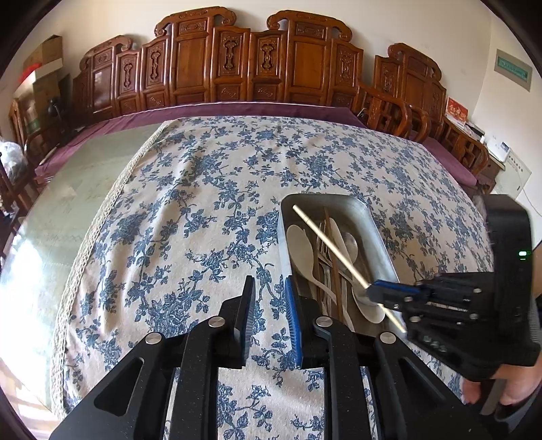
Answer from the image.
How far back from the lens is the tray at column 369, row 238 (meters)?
Roughly 0.258 meters from the viewpoint.

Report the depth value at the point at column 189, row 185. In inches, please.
13.6 inches or so.

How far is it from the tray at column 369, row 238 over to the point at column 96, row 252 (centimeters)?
Around 40.8 centimeters, point to point.

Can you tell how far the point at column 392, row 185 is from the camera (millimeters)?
It's about 400 millimeters away.

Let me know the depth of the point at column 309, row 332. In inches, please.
Around 2.9 inches.

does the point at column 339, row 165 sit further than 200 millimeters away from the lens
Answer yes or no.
yes

